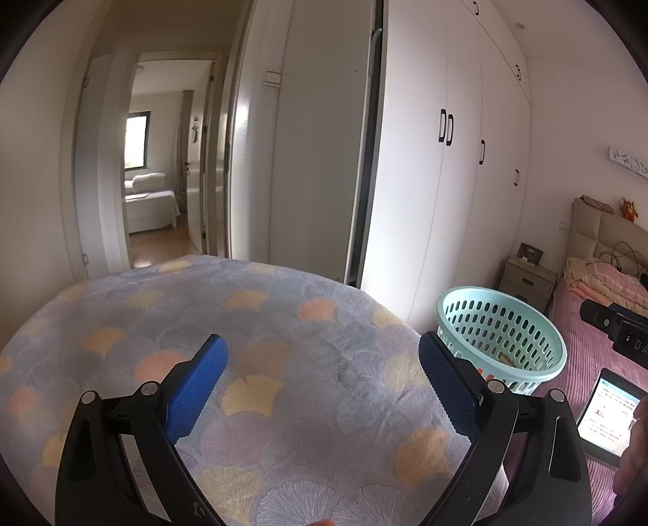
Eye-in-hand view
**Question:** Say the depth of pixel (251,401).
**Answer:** 0.176 metres

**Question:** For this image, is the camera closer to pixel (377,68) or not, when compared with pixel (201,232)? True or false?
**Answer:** True

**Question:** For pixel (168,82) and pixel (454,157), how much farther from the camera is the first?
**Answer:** 1.950 metres

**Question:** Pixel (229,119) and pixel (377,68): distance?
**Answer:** 0.648 metres

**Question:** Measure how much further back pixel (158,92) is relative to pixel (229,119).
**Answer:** 2.221 metres

